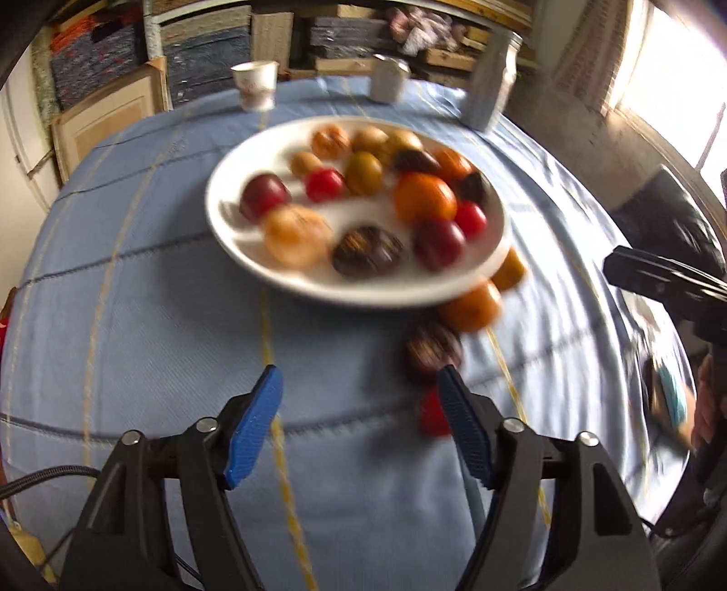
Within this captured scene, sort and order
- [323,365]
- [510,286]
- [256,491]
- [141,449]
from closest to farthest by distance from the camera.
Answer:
[141,449], [256,491], [323,365], [510,286]

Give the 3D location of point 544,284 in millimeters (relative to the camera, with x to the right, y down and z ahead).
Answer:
(175, -15, 223)

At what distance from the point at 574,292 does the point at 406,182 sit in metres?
0.200

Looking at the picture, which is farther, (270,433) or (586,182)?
(586,182)

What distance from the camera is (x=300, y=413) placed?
0.491 feet

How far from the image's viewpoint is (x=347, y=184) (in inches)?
8.81

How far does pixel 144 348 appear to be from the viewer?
15.4 centimetres

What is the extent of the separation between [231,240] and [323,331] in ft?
0.280

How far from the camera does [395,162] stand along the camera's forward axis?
22.2 cm

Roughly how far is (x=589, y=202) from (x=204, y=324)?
20.63 inches

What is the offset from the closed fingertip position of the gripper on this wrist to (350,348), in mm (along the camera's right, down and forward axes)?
(-6, -5, 44)

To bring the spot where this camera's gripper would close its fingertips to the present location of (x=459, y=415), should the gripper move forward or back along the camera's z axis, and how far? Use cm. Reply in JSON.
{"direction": "back", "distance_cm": 4.2}

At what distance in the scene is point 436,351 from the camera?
15.8cm

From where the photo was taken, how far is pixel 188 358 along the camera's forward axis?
0.156 meters

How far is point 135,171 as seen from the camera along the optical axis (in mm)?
261

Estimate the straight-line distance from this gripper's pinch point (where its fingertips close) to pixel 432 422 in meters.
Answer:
0.051

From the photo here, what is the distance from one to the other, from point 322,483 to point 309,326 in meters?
0.098

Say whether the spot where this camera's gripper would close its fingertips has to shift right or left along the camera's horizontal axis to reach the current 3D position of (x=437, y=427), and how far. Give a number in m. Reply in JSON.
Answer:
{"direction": "right", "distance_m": 0.043}

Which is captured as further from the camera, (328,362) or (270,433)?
(328,362)

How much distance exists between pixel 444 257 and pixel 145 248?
9.96 inches

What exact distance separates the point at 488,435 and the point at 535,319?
0.172 m

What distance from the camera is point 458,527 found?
0.118 m

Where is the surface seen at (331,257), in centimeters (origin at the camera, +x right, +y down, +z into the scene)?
(-1.8, -2.7, 17.7)

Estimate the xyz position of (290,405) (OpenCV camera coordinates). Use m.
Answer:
(-0.040, 0.062, 0.151)

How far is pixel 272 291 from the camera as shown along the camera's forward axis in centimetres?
18.9

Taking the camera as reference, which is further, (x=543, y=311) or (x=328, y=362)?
(x=543, y=311)

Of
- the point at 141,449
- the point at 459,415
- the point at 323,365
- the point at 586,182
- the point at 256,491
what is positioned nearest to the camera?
the point at 141,449
